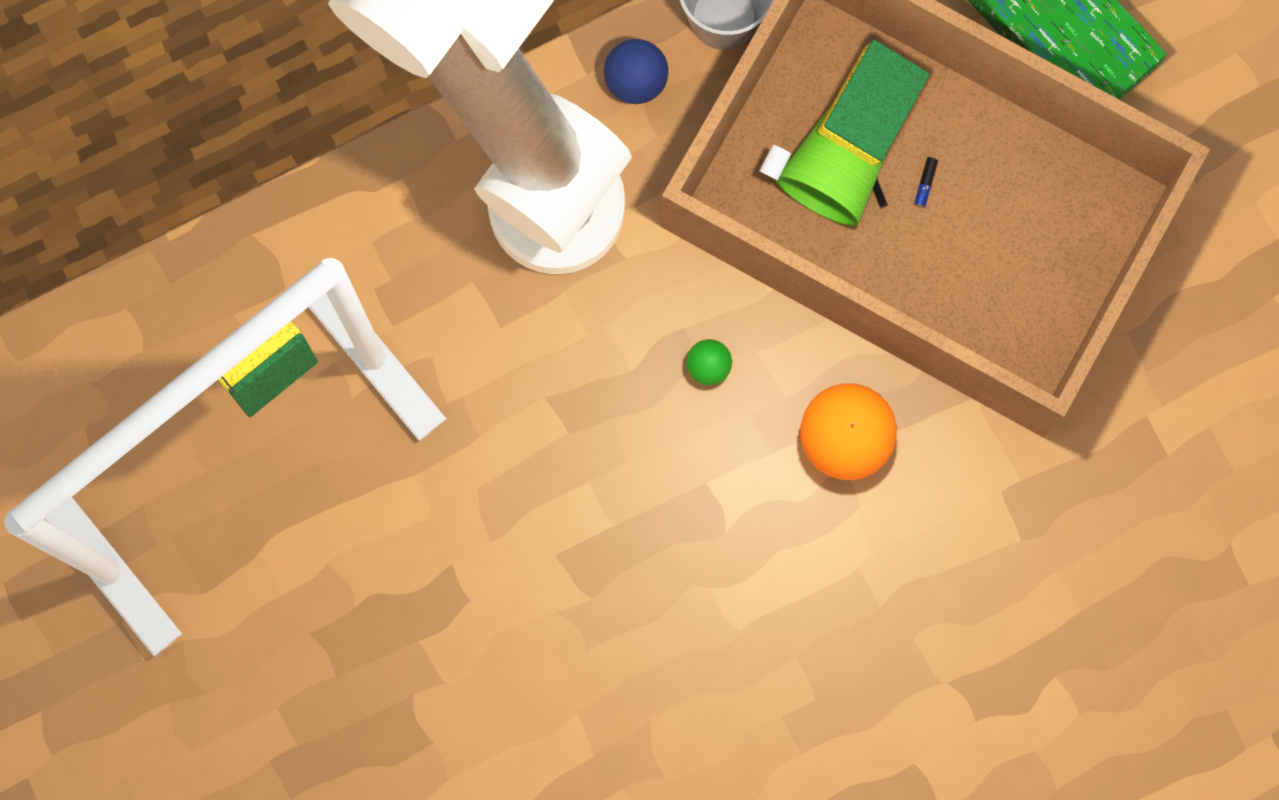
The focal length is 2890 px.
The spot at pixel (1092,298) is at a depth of 8.3 ft.
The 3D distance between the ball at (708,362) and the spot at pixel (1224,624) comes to 1.6 ft.
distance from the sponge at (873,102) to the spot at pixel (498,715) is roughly 2.0 ft
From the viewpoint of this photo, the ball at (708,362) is 8.1 ft away.
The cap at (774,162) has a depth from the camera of 8.1 ft.
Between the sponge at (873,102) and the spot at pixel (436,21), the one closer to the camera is the spot at pixel (436,21).
